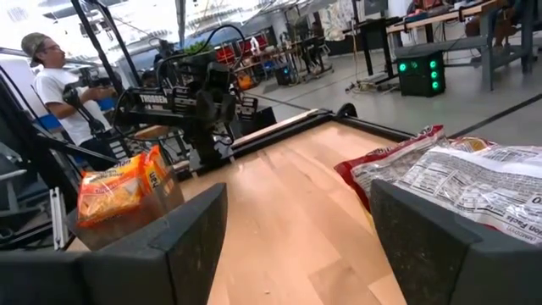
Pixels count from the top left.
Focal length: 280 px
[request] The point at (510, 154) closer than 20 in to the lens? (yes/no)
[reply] Yes
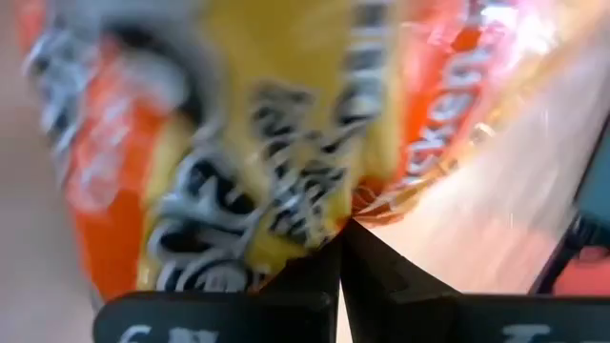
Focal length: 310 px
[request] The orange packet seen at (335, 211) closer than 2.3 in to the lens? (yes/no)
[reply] No
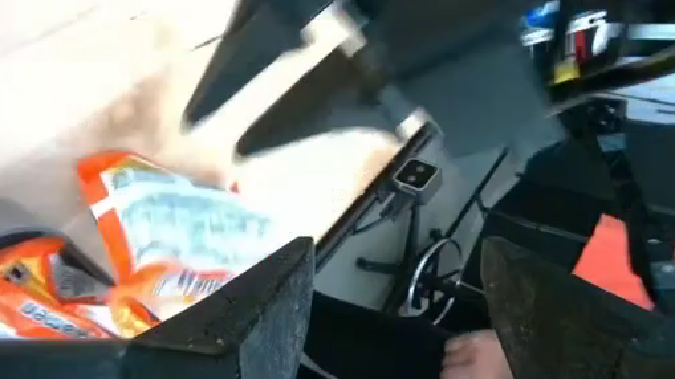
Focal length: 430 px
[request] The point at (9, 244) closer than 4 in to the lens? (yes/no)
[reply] No
